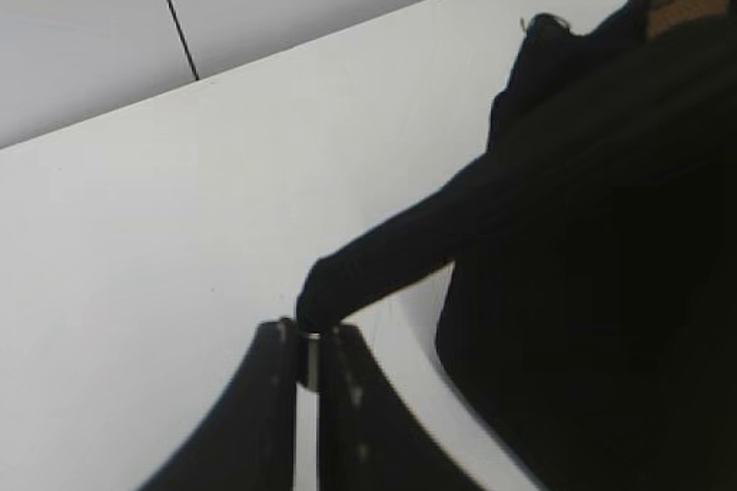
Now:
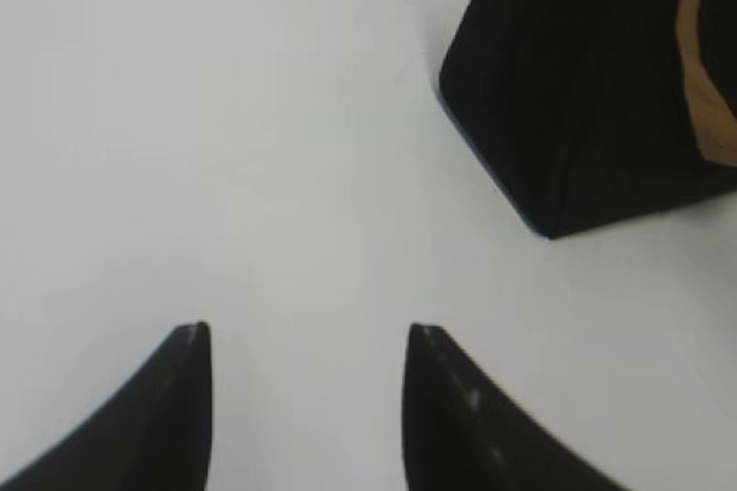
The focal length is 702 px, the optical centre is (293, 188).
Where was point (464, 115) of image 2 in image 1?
[517, 429]
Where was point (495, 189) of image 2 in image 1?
out of view
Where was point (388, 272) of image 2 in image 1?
out of view
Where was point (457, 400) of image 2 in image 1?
on the gripper
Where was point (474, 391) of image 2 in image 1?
on the gripper
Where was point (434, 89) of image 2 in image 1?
[443, 365]
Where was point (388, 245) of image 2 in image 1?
out of view
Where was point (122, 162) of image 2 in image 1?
out of view
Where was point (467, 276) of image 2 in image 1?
out of view
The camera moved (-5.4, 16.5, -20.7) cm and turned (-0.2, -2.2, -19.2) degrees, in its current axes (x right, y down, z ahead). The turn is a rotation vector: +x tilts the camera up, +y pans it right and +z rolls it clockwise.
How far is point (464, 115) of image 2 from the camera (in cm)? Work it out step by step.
In image 1: (517, 429)
Lens distortion: small
Without the rotation = (517, 429) rotated by (0.2, 2.2, 19.2) degrees = (453, 494)
Shift in y = 494 - 115 = 379 px
Pixels from centre = 494 - 188 = 306 px
Depth = (focal length * move down - pixels from centre * move ahead) / shift = (702 * 16.5 - 306 * (-20.7)) / 379 = (11583 - (-6334.2)) / 379 = 17917.2 / 379 = 47.3 cm
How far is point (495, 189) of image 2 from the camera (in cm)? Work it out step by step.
In image 1: out of view, so can't triangulate
Depth by eye: about 44.4 cm
